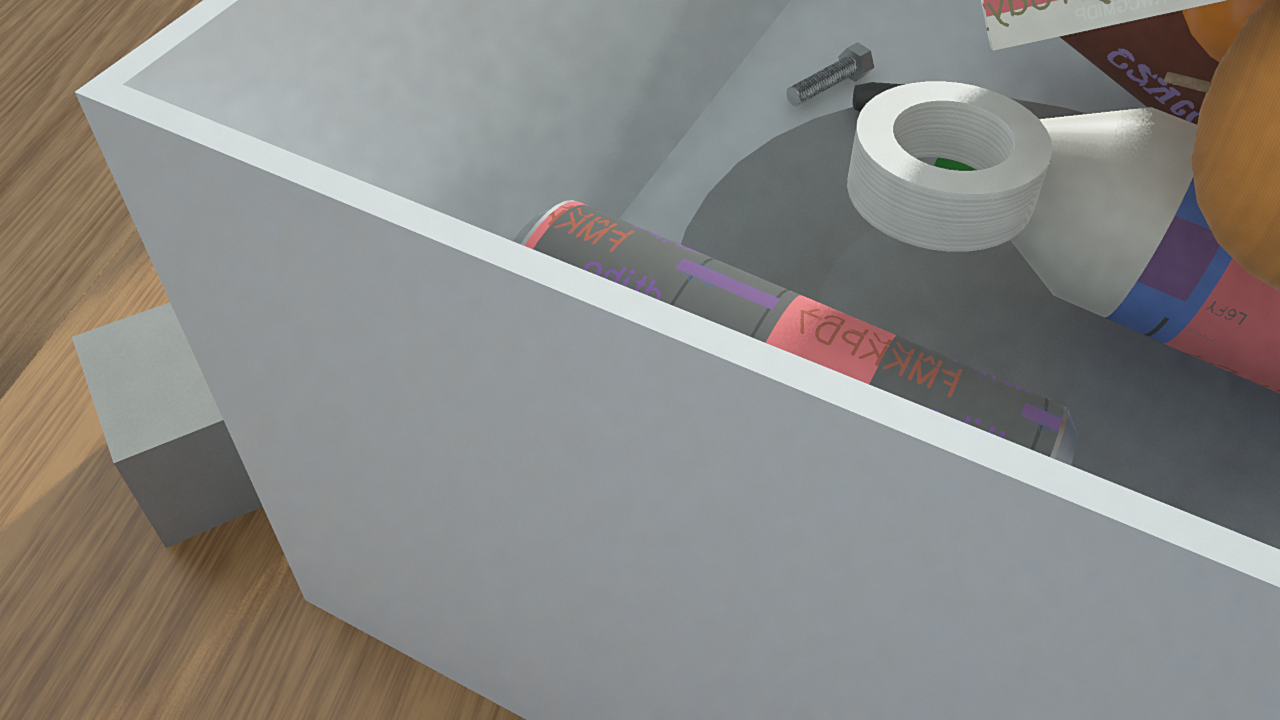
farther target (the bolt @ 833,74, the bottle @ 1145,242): the bolt
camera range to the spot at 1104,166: 30.3cm
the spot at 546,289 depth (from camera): 14.8cm
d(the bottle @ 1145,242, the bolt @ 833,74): 17.4cm
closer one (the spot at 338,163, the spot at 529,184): the spot at 338,163
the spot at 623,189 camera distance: 39.0cm
